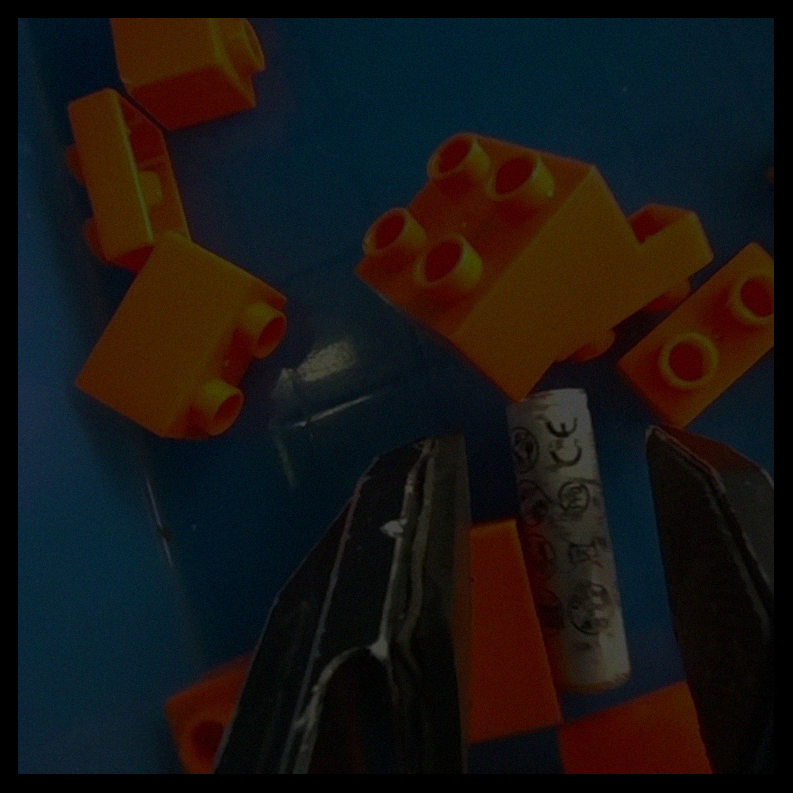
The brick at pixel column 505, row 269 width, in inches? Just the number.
1.5
